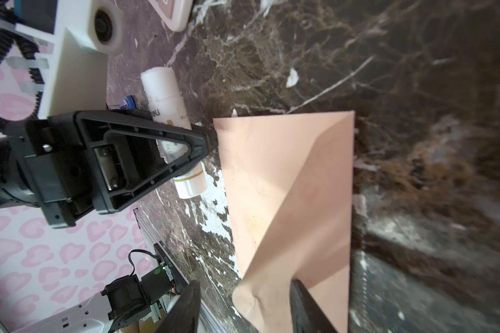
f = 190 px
(1) what's the x/y/z offset of the white cylindrical tube from the fingertips in inches? camera axes: x forward, y right, z up
Solution: [1.3, -2.2, 4.2]
(2) In inches, what are the coordinates of the envelope in a camera-aligned frame (x forward, y right, z up) whose origin is the gripper's fingertip point?
Solution: [0.7, 1.1, 2.2]
